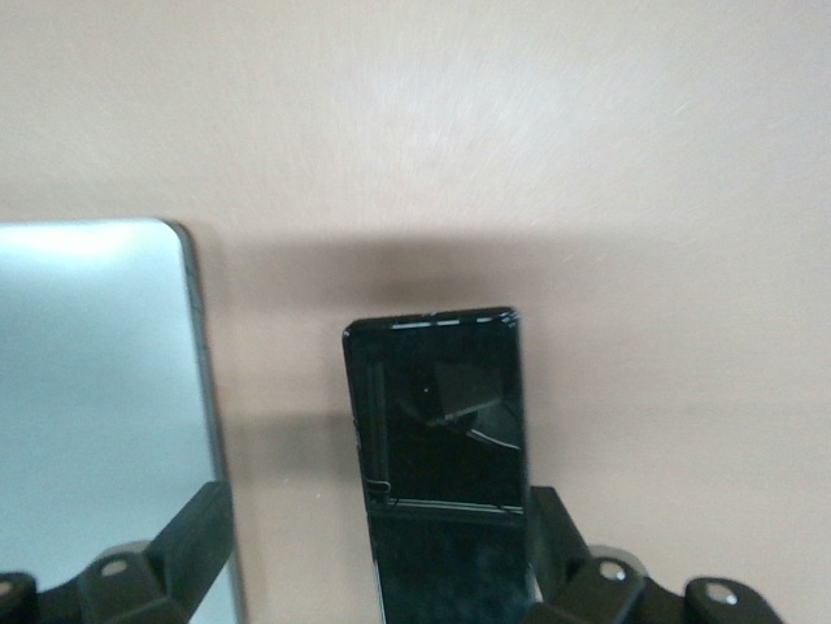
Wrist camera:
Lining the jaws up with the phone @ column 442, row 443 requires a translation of 0.8 inches to the right and 0.2 inches up.
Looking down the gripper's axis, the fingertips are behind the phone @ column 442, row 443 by 1.4 inches.
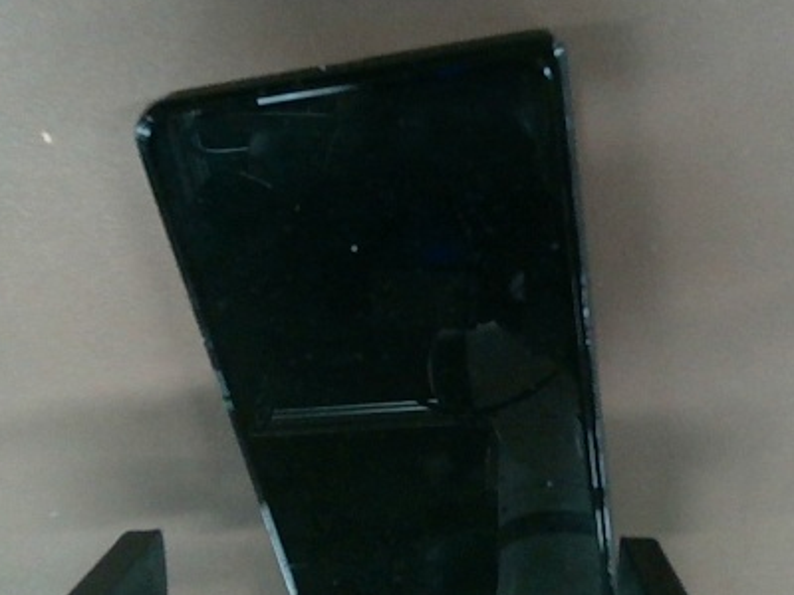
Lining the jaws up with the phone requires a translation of 0.0 inches to the left and 1.8 inches up.
